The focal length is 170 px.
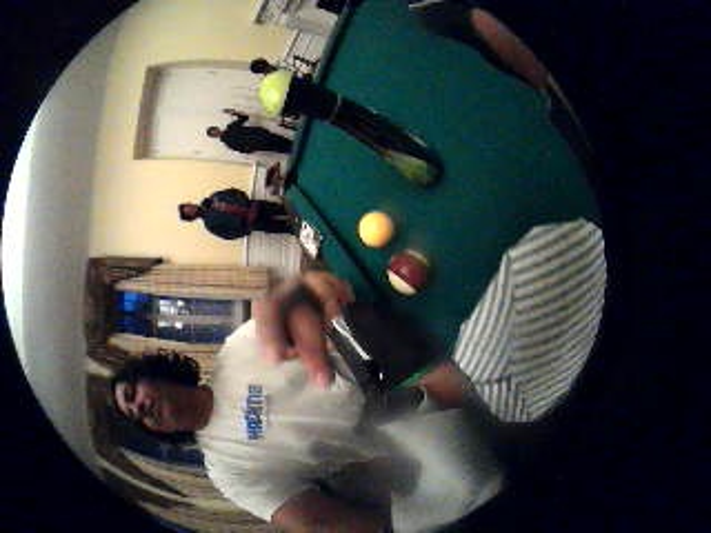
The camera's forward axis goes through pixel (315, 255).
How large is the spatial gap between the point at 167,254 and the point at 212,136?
184.4 centimetres

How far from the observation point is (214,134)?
186.5 cm

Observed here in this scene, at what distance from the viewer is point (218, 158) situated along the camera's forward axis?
2.213 m

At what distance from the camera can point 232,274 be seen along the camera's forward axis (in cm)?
238.0

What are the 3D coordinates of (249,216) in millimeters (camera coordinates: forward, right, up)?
(1929, -769, 453)

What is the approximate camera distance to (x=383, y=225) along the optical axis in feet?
0.817

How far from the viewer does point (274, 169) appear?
2122 millimetres

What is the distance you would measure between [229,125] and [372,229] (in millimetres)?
2668

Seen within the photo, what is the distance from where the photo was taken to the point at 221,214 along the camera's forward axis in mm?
1817

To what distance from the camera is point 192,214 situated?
1.808 m

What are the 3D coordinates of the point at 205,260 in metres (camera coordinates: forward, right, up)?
(2.366, -1.685, -0.095)

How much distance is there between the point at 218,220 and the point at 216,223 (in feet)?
0.133

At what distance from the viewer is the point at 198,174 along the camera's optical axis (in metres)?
2.121

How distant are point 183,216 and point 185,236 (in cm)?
54.7

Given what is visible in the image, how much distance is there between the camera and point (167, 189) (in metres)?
1.935

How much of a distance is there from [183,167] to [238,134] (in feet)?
3.282

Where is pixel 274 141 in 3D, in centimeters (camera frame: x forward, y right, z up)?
(208.1, -56.7, 158.5)
